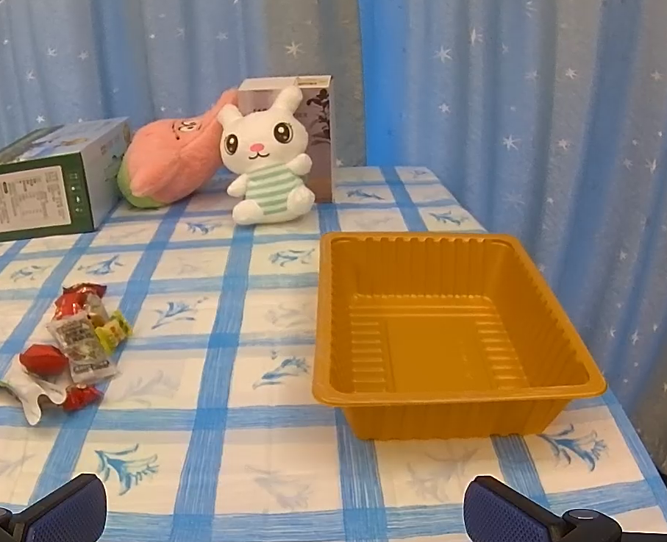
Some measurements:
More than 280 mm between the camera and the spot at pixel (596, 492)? Yep.
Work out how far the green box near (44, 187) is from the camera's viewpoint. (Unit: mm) 746 mm.
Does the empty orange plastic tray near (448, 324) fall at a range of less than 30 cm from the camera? Nope.
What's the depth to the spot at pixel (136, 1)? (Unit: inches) 38.3 in.
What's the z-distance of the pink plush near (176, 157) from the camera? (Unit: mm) 818 mm.
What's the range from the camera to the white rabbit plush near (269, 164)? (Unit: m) 0.749 m.
